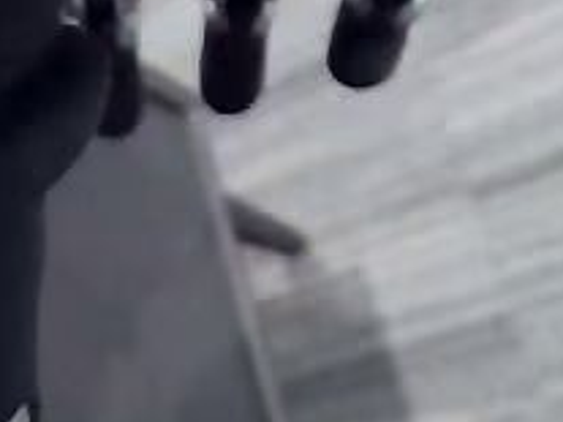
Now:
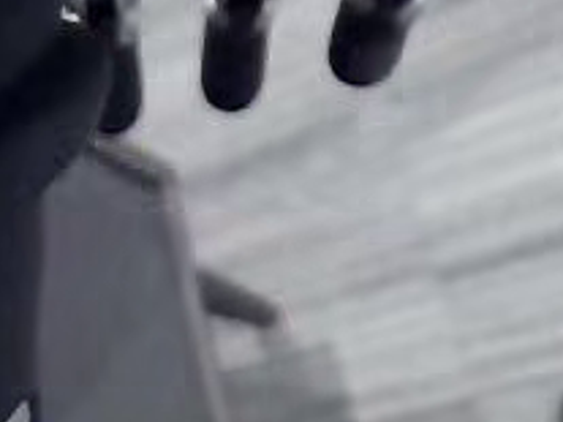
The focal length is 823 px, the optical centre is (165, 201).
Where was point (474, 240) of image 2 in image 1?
[504, 155]
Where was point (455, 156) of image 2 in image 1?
[482, 70]
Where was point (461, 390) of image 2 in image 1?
[495, 306]
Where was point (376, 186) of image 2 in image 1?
[401, 106]
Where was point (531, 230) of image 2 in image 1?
out of view
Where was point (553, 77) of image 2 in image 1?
out of view
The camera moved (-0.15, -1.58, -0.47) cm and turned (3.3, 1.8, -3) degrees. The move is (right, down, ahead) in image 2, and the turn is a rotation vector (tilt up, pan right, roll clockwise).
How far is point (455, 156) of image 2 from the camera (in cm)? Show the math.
Same point in image 1: (482, 70)
Lens distortion: small
With the camera's turn undone = (482, 70) rotated by (-3.3, -1.8, 3) degrees = (456, 135)
Shift in y = 135 - 156 = -21 px
Pixels from centre = 135 - 201 = -66 px
Depth = (focal length * move down - pixels from centre * move ahead) / shift = (823 * (-1.58) - (-66) * (-0.47)) / (-21) = (-1300.34 - 31.02) / (-21) = -1331.36 / (-21) = 63.4 cm
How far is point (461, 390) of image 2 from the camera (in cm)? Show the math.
Same point in image 1: (495, 306)
Lens distortion: small
With the camera's turn undone = (495, 306) rotated by (-3.3, -1.8, 3) degrees = (461, 370)
Shift in y = 370 - 390 = -20 px
Pixels from centre = 370 - 201 = 169 px
Depth = (focal length * move down - pixels from centre * move ahead) / shift = (823 * (-1.58) - 169 * (-0.47)) / (-20) = (-1300.34 - (-79.43)) / (-20) = -1220.91 / (-20) = 61.0 cm
